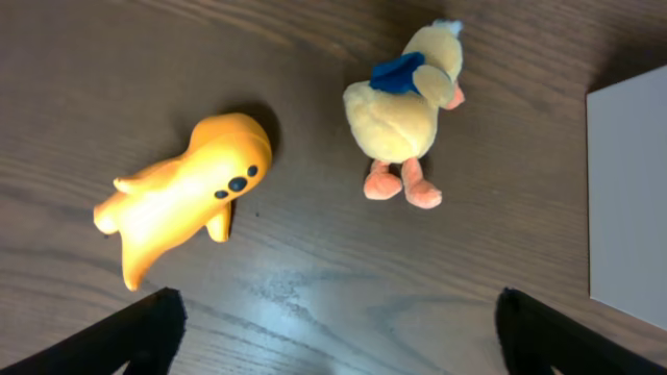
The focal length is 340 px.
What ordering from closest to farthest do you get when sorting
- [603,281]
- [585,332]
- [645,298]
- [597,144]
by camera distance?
[585,332], [645,298], [603,281], [597,144]

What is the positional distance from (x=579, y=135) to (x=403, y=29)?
0.187 meters

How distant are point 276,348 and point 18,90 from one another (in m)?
0.327

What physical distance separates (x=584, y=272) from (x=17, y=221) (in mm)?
515

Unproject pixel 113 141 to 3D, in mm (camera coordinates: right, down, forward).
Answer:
(-199, -42, 300)

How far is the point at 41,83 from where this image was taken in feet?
0.981

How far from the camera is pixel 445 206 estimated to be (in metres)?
0.304

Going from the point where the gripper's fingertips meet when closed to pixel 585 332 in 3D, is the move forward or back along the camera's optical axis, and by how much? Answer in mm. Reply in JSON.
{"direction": "back", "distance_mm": 30}

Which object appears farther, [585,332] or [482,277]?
[482,277]

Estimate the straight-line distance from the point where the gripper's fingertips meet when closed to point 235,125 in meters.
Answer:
0.186

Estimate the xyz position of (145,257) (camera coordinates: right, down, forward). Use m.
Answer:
(-0.139, 0.051, 0.246)

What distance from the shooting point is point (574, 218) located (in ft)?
1.003

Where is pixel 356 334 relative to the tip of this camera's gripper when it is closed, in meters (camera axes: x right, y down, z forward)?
(0.020, 0.099, 0.209)

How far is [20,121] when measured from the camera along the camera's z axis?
0.299 meters

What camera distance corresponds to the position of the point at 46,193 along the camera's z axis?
0.984 ft

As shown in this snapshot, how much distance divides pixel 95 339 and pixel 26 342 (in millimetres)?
348

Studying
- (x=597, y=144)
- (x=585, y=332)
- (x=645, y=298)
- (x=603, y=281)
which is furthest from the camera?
(x=597, y=144)

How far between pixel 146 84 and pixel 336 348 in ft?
0.956

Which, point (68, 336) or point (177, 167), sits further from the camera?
point (68, 336)

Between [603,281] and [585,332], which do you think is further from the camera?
[603,281]

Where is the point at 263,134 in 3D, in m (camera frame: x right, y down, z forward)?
(-0.056, -0.041, 0.261)

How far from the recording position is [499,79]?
0.304 meters

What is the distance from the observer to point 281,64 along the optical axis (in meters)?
0.301

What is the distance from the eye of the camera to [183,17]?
0.985 ft

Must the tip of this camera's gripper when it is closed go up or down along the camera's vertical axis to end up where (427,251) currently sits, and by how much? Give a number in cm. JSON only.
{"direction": "down", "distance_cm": 2.4}

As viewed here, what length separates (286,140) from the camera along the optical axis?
0.302 m

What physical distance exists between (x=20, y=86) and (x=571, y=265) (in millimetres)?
522
